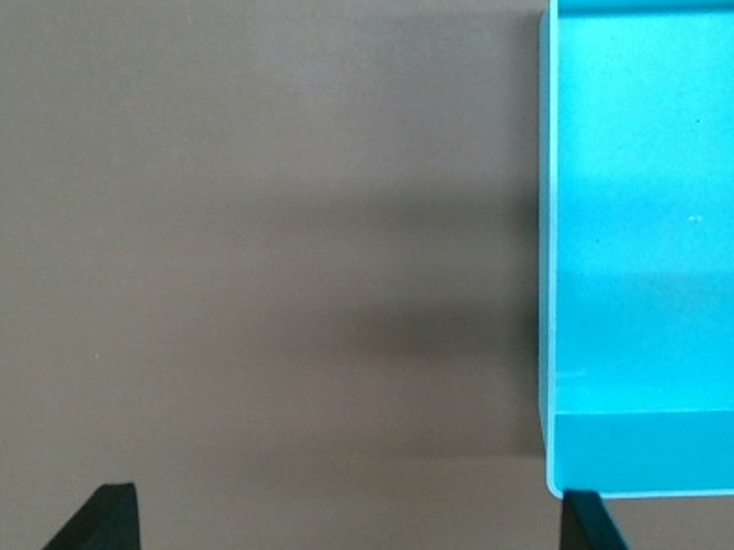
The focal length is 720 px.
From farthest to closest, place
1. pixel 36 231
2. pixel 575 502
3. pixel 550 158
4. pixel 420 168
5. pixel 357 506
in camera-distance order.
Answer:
pixel 357 506 → pixel 36 231 → pixel 420 168 → pixel 550 158 → pixel 575 502

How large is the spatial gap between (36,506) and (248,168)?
33.8 centimetres

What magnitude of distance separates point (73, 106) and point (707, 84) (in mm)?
449

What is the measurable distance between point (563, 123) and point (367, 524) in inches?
13.83

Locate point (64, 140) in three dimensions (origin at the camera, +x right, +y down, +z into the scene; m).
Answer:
(-0.220, -0.098, 0.530)

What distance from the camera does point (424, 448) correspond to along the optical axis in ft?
1.866

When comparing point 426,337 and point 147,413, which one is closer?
point 426,337

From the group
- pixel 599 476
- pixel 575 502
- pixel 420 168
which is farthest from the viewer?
pixel 420 168

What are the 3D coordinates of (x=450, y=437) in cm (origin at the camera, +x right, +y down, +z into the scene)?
(6.6, 12.7, 56.5)

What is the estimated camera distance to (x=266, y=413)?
0.572m

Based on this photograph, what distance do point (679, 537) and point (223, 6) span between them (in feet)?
1.759

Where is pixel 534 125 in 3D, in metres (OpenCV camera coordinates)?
(0.118, -0.106, 0.499)

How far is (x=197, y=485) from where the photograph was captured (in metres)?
0.594

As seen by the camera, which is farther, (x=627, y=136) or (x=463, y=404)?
(x=463, y=404)

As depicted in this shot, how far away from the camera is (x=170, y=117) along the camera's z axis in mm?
519

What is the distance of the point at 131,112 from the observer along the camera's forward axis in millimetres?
520

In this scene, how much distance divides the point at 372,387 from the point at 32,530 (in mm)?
314

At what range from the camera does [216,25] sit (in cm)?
50.0

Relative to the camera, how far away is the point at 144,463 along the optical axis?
59.3 centimetres

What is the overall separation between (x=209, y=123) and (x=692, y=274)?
36.8 centimetres

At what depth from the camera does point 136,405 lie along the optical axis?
0.580 metres

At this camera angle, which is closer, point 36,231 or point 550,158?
point 550,158

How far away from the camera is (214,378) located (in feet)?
1.864
